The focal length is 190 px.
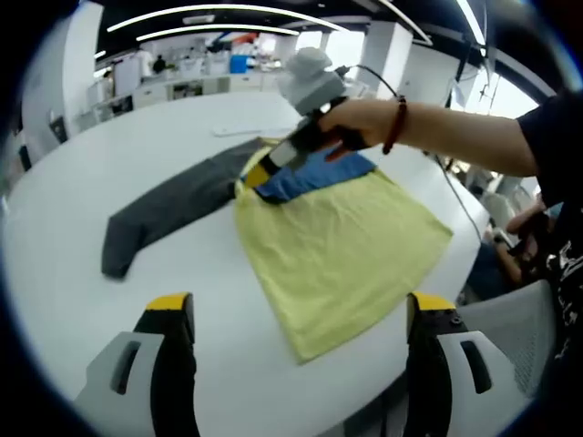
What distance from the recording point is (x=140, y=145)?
0.36 m

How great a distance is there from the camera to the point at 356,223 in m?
0.28

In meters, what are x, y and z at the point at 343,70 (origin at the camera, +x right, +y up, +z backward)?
(0.055, 0.177, -0.185)

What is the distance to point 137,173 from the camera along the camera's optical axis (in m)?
0.28

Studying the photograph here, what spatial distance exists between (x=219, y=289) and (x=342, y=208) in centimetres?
21.4

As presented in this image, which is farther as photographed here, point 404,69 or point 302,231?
point 404,69

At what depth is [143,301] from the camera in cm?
14.2

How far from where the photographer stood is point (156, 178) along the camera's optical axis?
0.28 m

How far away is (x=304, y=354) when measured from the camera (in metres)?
0.15

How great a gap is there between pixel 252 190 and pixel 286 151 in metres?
0.10

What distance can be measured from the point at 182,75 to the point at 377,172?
7.334 ft

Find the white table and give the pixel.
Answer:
(64, 264)

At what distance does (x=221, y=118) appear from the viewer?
0.52 meters

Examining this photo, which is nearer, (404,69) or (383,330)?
(383,330)

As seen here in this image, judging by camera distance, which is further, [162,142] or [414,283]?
[162,142]

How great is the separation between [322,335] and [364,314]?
0.180ft

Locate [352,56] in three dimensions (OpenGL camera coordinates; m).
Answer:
(1.392, 4.142, -3.679)

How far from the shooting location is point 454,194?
45.5 cm

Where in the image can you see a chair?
[506, 319]
